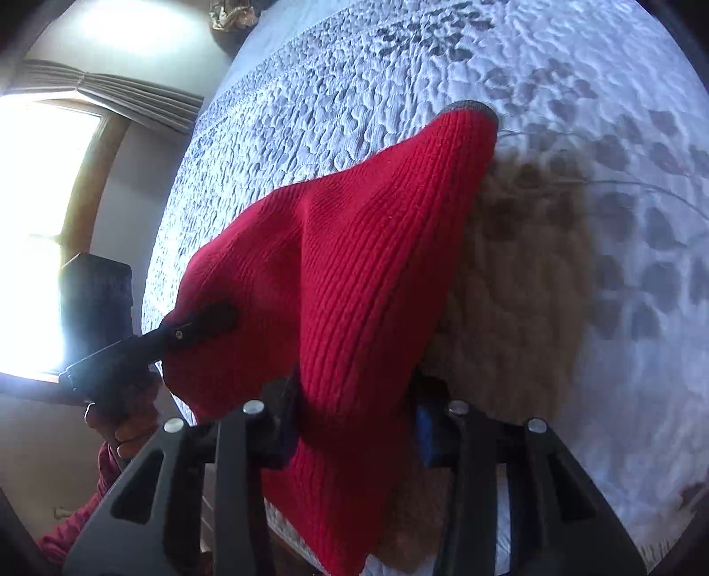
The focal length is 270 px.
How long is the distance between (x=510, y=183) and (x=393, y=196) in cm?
8.7

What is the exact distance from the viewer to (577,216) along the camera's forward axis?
0.344 ft

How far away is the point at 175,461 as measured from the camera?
0.164 feet

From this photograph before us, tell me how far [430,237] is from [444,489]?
0.139 metres

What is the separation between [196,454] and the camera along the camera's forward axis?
2.40 inches

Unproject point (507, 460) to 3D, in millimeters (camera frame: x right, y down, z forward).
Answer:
(47, 53, 63)

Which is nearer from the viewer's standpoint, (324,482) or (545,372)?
(324,482)

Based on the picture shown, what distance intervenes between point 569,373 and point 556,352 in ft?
0.045

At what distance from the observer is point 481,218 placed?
0.466ft

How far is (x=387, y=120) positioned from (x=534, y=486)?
10.36 inches

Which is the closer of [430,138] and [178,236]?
[430,138]

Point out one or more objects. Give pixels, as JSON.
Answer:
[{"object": "bright window", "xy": [40, 231]}]

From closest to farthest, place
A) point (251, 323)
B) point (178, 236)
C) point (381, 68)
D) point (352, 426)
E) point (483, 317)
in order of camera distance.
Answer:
point (352, 426) < point (483, 317) < point (251, 323) < point (381, 68) < point (178, 236)

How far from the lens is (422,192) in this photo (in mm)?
95

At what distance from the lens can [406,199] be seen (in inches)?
3.84

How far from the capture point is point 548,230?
116 millimetres

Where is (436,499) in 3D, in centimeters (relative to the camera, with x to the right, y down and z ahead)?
(4.8, 12.3, 12.0)

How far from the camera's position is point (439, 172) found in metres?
0.095
